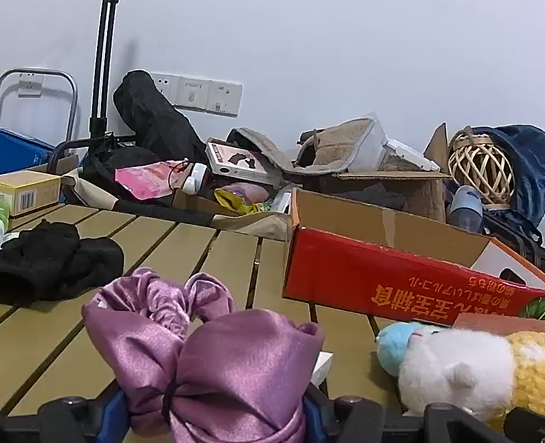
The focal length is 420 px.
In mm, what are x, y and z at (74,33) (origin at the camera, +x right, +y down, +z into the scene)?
(-558, -581, 1052)

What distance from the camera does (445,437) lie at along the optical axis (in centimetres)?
7.7

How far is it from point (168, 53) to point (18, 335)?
101.0cm

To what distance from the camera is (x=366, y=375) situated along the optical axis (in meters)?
0.29

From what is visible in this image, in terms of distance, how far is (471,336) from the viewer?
0.688 feet

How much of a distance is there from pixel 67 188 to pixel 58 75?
0.59 metres

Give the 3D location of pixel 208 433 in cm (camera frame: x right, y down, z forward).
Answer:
(-1.7, 6.0, 10.7)

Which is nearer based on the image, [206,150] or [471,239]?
[471,239]

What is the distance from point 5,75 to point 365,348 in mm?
1278

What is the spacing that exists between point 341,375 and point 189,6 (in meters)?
1.08

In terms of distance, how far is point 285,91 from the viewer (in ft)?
3.63

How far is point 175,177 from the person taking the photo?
770 mm

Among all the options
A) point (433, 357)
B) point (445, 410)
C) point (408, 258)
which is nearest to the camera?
point (445, 410)

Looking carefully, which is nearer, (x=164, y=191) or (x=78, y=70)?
(x=164, y=191)

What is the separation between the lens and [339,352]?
321 mm

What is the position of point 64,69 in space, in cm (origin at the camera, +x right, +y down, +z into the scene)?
(-59.2, -47.4, 107.4)

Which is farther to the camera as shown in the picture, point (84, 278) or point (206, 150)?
point (206, 150)

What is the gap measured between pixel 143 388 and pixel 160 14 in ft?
3.84

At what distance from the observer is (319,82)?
1099 millimetres

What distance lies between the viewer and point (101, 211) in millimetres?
578

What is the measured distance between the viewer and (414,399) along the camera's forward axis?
0.651ft

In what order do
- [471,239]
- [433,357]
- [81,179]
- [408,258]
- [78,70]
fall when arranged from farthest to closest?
[78,70] > [81,179] > [471,239] > [408,258] > [433,357]

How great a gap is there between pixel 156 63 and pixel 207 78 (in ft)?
0.50
